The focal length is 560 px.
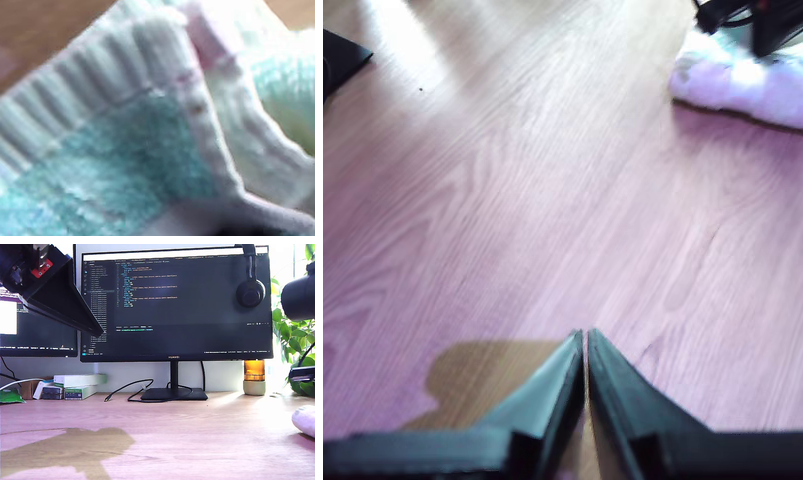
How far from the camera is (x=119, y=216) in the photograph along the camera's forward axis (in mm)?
129

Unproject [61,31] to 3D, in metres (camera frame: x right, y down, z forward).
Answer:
(-0.023, -0.020, 0.137)

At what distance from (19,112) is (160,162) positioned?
32 millimetres

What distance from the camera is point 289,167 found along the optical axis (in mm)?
123

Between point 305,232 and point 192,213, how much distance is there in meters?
0.026

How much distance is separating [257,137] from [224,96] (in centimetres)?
1.2

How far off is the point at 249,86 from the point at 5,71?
0.059 meters

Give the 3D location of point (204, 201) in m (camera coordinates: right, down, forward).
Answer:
(0.011, 0.019, 0.126)

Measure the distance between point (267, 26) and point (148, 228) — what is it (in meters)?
0.055

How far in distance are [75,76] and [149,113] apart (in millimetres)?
17

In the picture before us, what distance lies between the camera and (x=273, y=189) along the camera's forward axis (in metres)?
0.125

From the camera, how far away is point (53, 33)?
0.137 m

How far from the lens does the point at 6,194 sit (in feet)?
0.412

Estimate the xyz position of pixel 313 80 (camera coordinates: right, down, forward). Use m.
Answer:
(0.033, -0.008, 0.117)

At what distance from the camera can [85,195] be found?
5.00 inches

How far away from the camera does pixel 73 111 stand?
0.124m

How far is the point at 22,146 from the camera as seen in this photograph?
0.125 metres

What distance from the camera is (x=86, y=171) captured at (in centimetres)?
12.7
